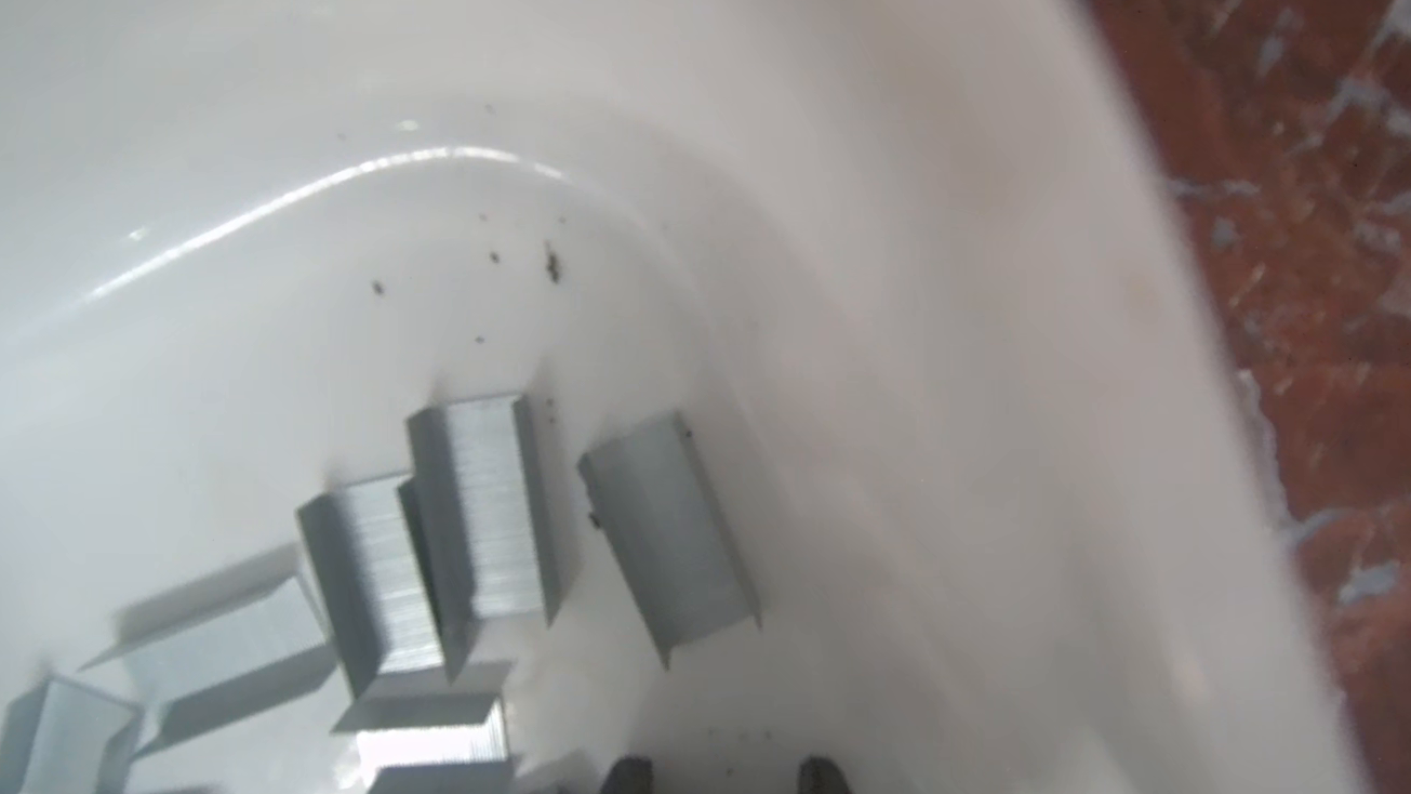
[request] The strip at column 646, row 481 — depth? Give it in centimetres.
[reply] 9 cm
[request] Would you say the strip at column 646, row 481 is wider than 3.3 cm? Reply YES or NO.
[reply] NO
